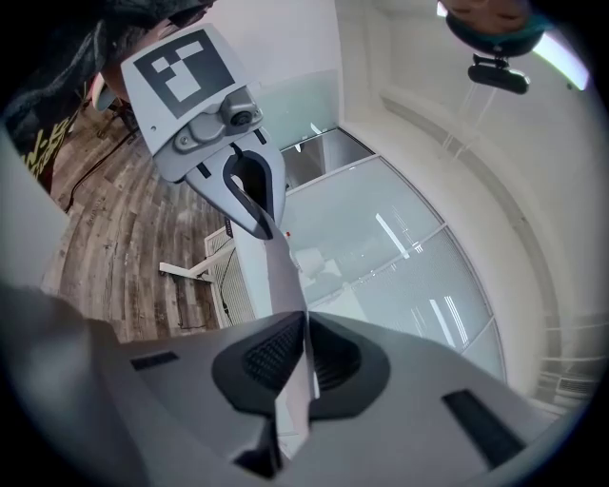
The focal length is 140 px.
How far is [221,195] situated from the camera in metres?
0.11

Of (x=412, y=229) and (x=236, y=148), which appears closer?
(x=236, y=148)

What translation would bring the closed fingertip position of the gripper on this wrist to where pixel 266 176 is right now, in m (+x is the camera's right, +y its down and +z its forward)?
(-0.031, -0.122, 0.030)

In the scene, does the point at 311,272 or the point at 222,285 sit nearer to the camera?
the point at 311,272

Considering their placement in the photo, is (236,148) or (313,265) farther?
(313,265)

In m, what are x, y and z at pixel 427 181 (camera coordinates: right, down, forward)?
(1.238, -0.627, 1.108)

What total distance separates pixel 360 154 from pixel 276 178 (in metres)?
1.81

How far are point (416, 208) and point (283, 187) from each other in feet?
4.56

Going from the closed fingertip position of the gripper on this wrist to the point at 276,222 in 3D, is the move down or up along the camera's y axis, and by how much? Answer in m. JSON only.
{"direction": "up", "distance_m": 0.076}

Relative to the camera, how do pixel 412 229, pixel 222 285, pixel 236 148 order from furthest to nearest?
1. pixel 222 285
2. pixel 412 229
3. pixel 236 148

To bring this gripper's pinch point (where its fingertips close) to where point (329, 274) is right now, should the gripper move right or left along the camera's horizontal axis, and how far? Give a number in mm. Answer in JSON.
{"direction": "right", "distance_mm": 199}

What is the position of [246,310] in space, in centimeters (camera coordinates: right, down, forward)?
(-48.7, 57.2, 111.3)

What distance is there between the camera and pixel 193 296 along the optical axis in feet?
3.02

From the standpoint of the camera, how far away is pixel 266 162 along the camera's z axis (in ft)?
0.42

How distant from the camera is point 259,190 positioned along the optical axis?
5.89 inches

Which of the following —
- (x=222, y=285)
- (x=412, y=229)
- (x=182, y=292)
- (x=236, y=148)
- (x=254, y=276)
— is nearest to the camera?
(x=236, y=148)

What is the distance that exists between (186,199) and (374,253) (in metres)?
1.92

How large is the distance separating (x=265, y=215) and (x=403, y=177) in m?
1.60

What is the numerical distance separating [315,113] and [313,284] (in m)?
2.01

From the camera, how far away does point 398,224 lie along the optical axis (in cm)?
105.9

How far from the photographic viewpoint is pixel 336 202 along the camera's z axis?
4.082 ft

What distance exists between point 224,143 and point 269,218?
0.271 ft

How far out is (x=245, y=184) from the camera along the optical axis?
15.4 cm

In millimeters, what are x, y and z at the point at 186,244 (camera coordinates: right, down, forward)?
(-1049, 12, 1066)

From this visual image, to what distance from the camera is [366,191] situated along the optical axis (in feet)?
4.00

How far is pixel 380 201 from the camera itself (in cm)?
116.2

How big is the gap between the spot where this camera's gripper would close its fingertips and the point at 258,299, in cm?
48.5
